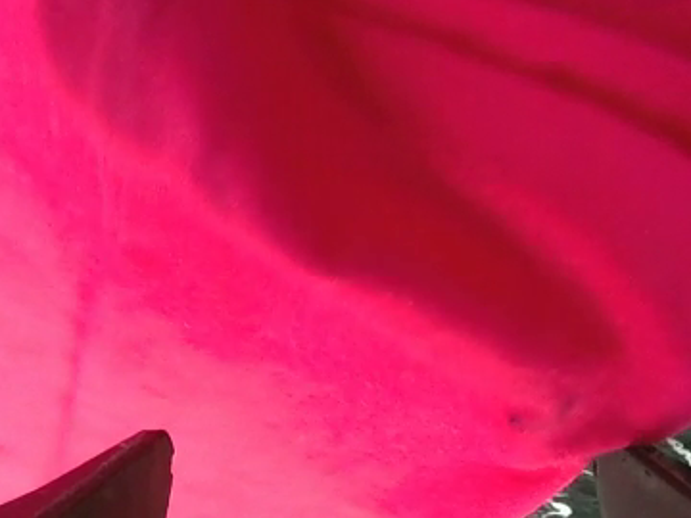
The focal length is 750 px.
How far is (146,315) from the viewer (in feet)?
0.585

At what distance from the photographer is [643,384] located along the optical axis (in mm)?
121

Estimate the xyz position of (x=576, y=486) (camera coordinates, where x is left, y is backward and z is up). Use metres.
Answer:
(-0.050, -0.157, -0.049)

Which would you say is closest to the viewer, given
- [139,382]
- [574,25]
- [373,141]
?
[574,25]

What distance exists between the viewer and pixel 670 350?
11.4 centimetres

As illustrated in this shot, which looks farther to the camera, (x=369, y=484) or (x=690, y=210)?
(x=369, y=484)

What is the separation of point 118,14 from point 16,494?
10.87 inches

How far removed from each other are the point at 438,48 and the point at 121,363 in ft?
0.442

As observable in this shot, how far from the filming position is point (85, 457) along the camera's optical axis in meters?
0.259

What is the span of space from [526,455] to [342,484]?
64 millimetres

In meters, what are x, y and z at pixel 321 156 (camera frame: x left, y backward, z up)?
(0.004, -0.120, 0.016)

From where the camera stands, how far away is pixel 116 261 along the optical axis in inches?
6.61

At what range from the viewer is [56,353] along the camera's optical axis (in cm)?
21.4

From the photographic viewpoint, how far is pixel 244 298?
0.509ft

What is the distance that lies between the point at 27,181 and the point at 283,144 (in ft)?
0.226

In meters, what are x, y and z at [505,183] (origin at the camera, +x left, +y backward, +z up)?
(-0.023, -0.109, 0.011)

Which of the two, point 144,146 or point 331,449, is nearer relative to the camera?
point 144,146

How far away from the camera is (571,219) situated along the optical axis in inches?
4.23

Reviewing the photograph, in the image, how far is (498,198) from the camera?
11.1 cm

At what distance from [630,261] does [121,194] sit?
0.095 m

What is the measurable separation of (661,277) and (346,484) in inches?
4.44

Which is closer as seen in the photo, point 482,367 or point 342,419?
point 482,367

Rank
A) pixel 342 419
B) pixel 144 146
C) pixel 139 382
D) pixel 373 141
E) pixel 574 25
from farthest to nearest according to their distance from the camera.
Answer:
pixel 139 382, pixel 342 419, pixel 144 146, pixel 373 141, pixel 574 25
